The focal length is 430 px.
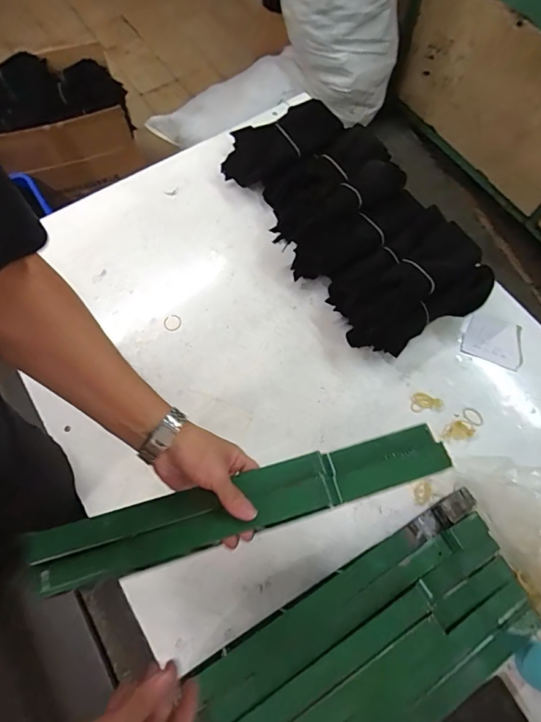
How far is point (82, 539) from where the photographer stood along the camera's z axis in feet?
1.55

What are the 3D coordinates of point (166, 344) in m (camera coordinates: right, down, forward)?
(-0.192, -0.031, 0.788)

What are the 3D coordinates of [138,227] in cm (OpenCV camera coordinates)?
(-27.4, -27.7, 88.4)

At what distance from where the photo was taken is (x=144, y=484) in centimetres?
69.8

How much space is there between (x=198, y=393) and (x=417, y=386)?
1.257 feet

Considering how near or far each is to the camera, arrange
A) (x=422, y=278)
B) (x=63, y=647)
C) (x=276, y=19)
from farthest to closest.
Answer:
(x=276, y=19) > (x=63, y=647) > (x=422, y=278)

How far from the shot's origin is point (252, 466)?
0.51m

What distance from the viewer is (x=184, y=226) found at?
0.89 metres

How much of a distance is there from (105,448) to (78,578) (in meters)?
0.27

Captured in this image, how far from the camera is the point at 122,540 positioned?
0.47m

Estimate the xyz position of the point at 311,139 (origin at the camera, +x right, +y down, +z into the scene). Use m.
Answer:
(0.083, -0.447, 0.863)

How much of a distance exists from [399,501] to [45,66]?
1.83 m

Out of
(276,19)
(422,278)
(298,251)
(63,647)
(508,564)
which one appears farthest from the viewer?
(276,19)

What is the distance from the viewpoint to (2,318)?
0.38m

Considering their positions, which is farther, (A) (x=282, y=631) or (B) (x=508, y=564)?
(B) (x=508, y=564)

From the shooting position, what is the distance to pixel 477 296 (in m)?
0.72

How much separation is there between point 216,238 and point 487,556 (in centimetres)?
72.6

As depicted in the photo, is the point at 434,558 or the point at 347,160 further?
the point at 347,160

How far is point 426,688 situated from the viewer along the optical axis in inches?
20.64

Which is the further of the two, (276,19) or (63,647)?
(276,19)

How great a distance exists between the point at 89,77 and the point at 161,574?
171.9 cm

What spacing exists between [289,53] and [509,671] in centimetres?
199.2

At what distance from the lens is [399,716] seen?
0.51 meters
